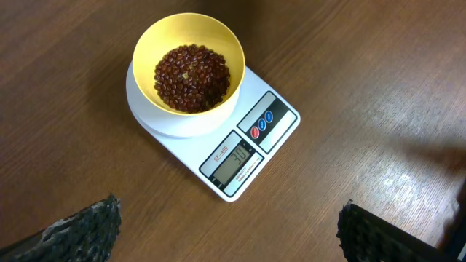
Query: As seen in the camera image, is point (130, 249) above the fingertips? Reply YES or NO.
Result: NO
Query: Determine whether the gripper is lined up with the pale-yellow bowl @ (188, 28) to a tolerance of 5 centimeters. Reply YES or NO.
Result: NO
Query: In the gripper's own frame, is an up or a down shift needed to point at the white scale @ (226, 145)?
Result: down
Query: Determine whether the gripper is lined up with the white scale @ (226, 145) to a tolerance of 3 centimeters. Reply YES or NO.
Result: NO
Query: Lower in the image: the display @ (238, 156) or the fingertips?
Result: the fingertips
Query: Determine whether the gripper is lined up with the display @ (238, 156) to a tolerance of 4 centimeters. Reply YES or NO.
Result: NO
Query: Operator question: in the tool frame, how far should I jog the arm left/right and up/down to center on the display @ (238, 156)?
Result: right: 1 centimeter; down: 9 centimeters
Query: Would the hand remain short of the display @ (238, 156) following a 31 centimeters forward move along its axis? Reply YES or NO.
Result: NO
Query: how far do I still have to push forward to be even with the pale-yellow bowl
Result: 24 centimeters
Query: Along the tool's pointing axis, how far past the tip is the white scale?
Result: 19 centimeters
